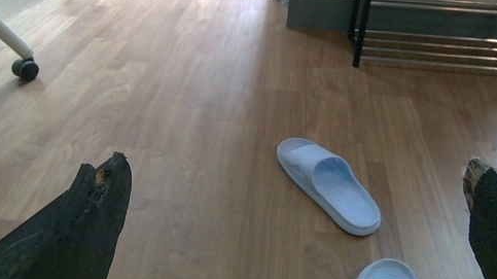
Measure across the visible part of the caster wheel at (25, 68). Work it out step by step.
Actual size ≈ 6.1 cm
Opposite edges: (16, 59), (34, 77)
Size in the image = √((34 - 16)² + (77 - 59)²) = 25 px
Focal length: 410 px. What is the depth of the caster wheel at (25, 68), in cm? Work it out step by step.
Distance = focal length × actual size / size in the image = 410 × 6.1 / 25 = 100.0 cm
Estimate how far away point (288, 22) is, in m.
1.332
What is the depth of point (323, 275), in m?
0.617
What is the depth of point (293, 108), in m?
0.950
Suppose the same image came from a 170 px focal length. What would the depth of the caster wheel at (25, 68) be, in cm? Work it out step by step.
Distance = focal length × actual size / size in the image = 170 × 6.1 / 25 = 41.5 cm
